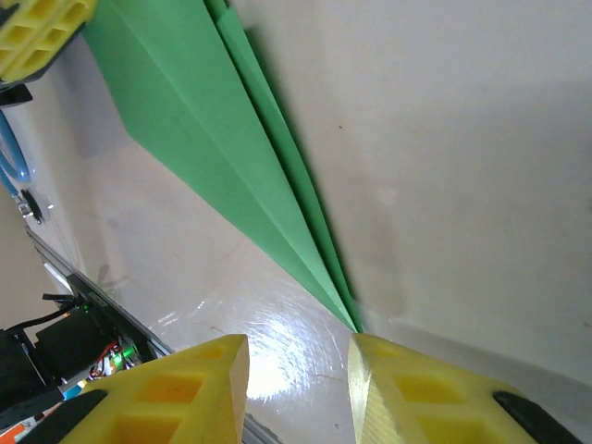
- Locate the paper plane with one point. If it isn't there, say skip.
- [186, 121]
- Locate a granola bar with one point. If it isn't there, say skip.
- skip
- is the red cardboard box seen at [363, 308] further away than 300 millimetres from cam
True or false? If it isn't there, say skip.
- skip
